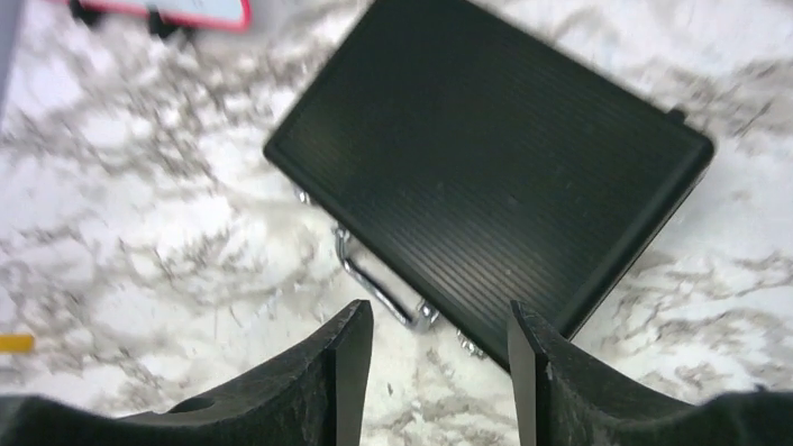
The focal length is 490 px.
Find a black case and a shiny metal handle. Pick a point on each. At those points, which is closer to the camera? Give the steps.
Black case: pixel (497, 169), depth ≈ 34.8 cm
Shiny metal handle: pixel (418, 320), depth ≈ 40.7 cm
Depths: 34.8 < 40.7
Answer: black case
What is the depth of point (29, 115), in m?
0.612
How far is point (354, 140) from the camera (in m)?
0.387
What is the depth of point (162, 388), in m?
0.481
